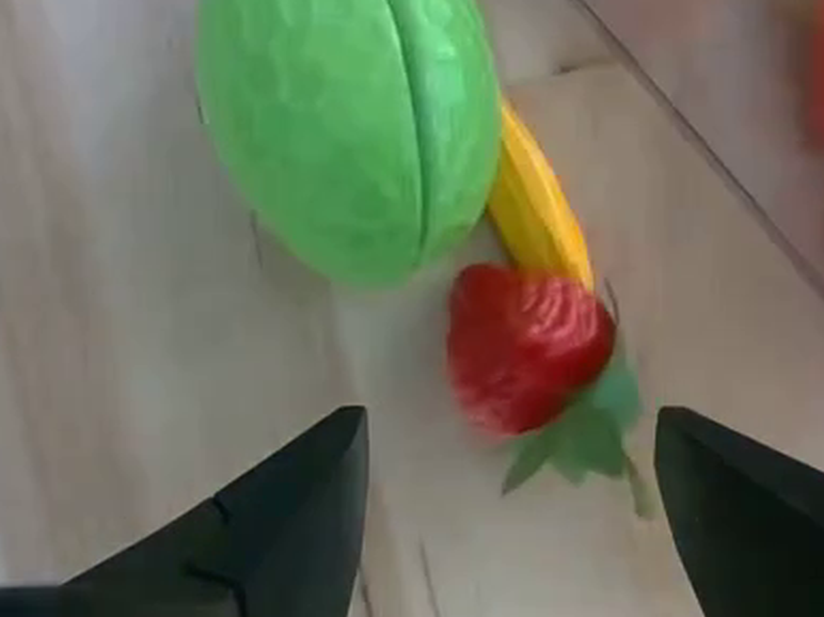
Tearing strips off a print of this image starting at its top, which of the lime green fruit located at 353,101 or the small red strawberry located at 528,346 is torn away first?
The lime green fruit.
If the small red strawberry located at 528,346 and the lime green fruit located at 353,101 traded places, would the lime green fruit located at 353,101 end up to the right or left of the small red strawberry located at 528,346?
Right.
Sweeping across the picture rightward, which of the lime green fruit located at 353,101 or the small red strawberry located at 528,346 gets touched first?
The lime green fruit.
